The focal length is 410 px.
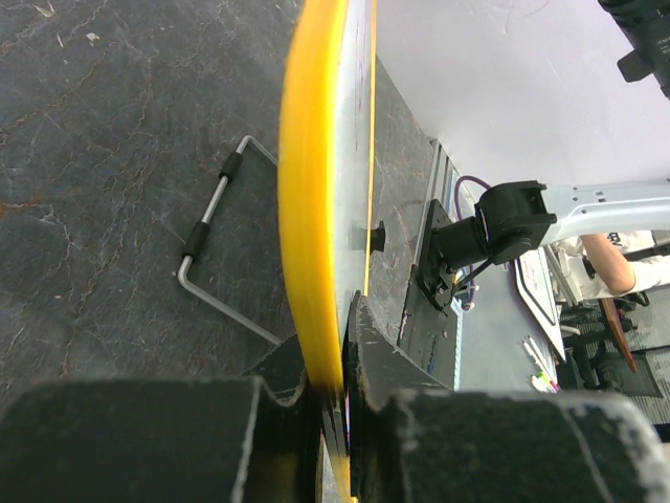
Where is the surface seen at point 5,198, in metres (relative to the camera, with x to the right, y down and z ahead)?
(-0.155, -0.025, 0.187)

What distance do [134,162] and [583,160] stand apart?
80.2 centimetres

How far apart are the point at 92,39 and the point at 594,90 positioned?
747 millimetres

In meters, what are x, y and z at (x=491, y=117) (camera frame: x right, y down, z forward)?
(0.278, -0.249, 0.757)

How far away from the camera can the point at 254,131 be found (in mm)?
352

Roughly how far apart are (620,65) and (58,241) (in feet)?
1.354

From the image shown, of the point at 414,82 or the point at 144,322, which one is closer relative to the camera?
the point at 144,322

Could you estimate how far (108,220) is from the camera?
22.3 cm

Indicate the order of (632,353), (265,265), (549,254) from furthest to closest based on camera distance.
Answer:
(632,353) → (549,254) → (265,265)

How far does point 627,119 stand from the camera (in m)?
0.715

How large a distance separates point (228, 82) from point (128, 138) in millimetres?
126

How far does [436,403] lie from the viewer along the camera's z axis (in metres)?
0.032

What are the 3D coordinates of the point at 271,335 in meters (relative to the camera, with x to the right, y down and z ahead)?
(-0.049, 0.058, 0.288)

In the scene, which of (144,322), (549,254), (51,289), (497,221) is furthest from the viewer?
(549,254)

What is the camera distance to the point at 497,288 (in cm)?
79.0

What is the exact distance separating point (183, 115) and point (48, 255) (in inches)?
5.60

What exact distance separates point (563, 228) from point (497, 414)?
0.522m

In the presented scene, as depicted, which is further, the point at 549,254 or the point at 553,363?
the point at 549,254

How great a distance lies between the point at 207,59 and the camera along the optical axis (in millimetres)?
333

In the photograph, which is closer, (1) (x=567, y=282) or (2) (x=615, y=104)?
(2) (x=615, y=104)

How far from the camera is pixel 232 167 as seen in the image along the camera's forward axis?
12.19 inches

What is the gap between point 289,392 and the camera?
0.069 m

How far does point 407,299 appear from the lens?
18.70 inches
